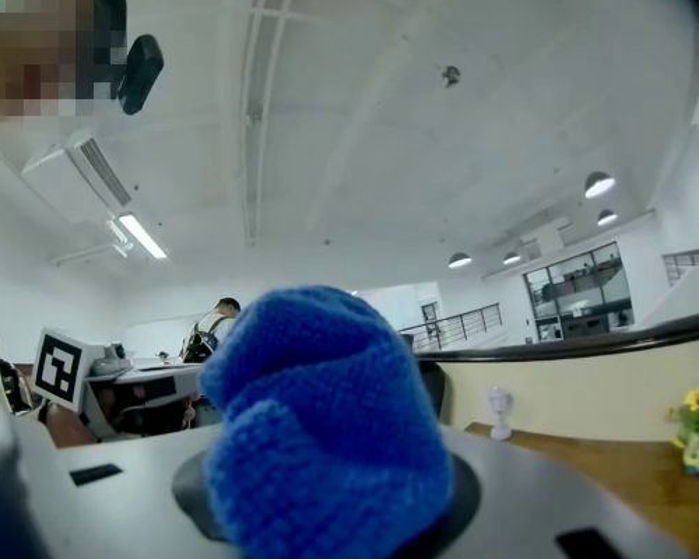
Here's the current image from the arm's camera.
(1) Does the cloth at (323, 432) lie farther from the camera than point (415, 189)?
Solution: No
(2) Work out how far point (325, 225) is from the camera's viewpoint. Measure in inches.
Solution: 165.5
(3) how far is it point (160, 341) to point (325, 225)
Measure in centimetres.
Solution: 401.6
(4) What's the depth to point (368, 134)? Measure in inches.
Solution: 99.8
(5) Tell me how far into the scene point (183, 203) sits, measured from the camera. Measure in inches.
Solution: 95.3
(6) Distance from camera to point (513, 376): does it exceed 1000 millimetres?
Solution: No
